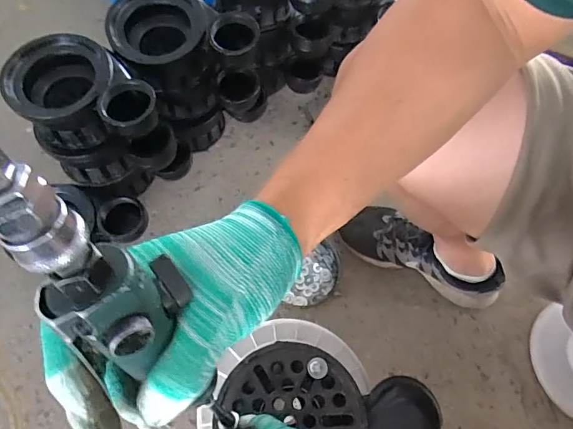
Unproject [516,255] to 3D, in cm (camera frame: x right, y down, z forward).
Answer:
(23.9, 4.3, 43.7)

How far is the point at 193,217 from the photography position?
770mm

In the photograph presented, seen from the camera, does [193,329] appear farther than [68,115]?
No

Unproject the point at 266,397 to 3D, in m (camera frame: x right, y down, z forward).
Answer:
(-0.018, 0.168, 0.386)

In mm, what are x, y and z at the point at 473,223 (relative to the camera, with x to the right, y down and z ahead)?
(190, 9, 428)

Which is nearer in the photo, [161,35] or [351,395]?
[351,395]

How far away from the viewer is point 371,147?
10.70 inches

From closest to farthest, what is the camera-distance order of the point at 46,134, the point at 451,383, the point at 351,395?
the point at 351,395 < the point at 46,134 < the point at 451,383

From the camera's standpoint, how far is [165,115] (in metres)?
0.753

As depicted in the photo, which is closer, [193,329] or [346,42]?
[193,329]

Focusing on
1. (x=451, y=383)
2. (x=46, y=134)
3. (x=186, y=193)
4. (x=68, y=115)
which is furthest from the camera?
(x=186, y=193)

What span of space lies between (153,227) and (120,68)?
28.6 cm

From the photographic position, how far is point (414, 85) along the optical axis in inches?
10.94

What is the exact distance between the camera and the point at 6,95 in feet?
1.777

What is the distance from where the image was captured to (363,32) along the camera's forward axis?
0.823m

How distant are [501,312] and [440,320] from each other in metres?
0.113

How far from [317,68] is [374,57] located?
63.4cm

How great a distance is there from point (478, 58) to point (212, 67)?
50.2 cm

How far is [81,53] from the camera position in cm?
60.9

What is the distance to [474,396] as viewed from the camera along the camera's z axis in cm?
67.8

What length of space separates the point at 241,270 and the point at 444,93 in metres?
0.181

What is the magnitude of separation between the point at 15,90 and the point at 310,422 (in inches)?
21.23

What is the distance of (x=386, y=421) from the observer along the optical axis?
41.7 cm
